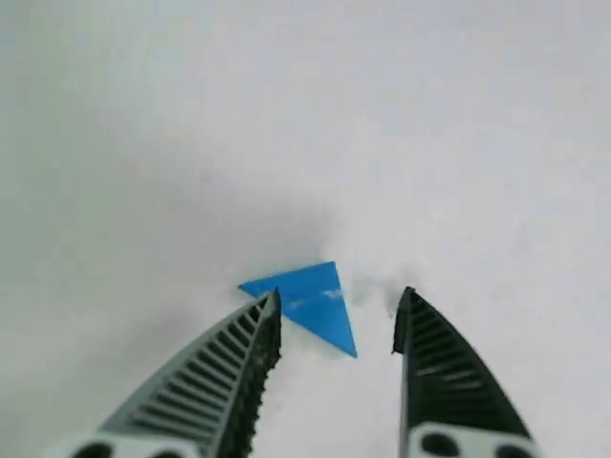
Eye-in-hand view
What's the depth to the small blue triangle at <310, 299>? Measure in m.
About 0.143 metres
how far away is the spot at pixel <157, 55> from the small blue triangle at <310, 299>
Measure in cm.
About 9.9 centimetres
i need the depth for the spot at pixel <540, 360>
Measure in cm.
About 16.1 centimetres
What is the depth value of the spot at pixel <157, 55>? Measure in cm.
About 15.1 centimetres
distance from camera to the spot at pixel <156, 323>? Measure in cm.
About 14.2 centimetres
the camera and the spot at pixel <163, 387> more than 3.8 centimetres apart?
Yes
